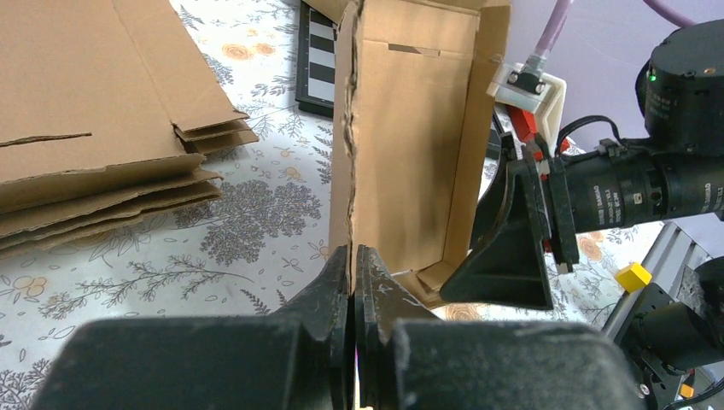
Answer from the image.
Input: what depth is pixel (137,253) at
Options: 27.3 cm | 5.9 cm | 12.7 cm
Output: 27.3 cm
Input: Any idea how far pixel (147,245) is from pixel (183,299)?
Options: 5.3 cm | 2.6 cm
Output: 5.3 cm
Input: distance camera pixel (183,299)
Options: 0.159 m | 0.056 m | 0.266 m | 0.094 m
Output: 0.266 m
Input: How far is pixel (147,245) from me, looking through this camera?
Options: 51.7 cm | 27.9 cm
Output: 27.9 cm
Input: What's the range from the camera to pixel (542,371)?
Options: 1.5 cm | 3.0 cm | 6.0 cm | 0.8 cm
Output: 3.0 cm
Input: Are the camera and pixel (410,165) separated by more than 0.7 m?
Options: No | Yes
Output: No
